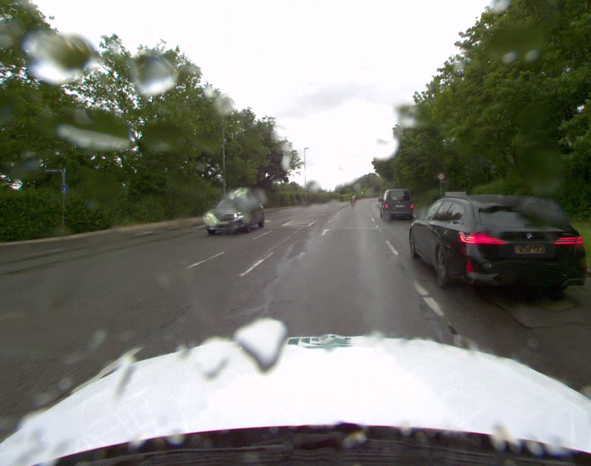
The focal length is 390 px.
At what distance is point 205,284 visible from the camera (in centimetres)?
692

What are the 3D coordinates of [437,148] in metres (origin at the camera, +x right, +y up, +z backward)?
(12.92, 7.63, -33.94)

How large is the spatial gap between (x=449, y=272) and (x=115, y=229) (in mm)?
19953

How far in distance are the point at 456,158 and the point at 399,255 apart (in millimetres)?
28012

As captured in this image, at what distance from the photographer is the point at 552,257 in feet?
16.0

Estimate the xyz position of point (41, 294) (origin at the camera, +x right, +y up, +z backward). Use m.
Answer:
(-4.15, -0.95, -6.69)

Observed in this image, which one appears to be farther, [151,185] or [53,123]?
[151,185]

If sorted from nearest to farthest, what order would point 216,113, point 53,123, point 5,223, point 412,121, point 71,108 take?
point 5,223 → point 53,123 → point 71,108 → point 216,113 → point 412,121

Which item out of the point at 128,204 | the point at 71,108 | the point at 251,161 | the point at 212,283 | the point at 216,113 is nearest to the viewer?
the point at 212,283

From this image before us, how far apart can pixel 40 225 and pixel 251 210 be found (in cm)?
1111

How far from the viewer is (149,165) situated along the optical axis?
85.5 ft

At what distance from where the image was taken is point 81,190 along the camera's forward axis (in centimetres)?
2205

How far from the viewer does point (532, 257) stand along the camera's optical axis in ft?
15.8

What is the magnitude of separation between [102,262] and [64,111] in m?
15.9

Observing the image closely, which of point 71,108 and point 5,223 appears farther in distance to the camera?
point 71,108

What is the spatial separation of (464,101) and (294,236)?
11986mm

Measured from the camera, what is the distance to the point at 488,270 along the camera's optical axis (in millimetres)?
4967

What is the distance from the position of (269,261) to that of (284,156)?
49824 mm

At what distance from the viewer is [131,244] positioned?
14.1m

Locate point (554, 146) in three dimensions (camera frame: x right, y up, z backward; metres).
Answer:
(9.31, 3.05, -13.19)

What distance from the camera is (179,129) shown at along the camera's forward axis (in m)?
25.3

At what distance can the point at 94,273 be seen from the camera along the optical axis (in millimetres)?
8450

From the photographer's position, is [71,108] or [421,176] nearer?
[71,108]
